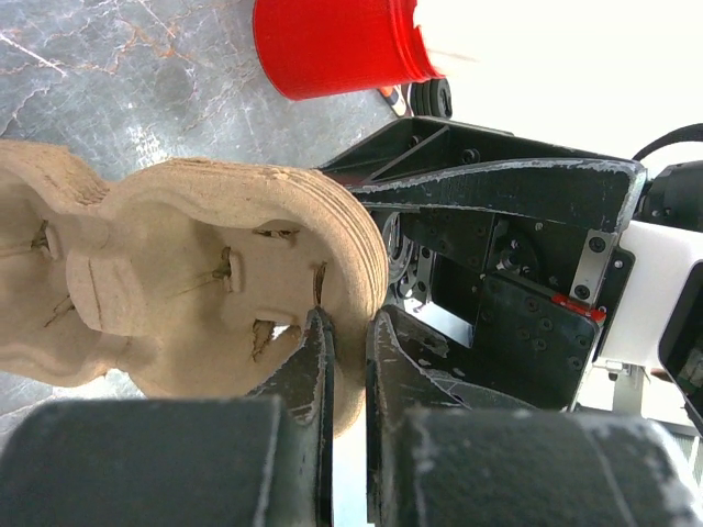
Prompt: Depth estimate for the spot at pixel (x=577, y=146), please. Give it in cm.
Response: roughly 82.0cm

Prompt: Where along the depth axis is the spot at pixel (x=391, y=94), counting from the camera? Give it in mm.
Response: roughly 601mm

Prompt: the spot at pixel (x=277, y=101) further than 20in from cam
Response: no

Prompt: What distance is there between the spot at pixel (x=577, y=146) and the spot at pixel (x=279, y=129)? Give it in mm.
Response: roughly 647mm

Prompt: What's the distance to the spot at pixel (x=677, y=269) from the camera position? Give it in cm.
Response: roughly 14.8cm

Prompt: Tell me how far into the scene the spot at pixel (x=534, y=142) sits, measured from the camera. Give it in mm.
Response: roughly 155mm

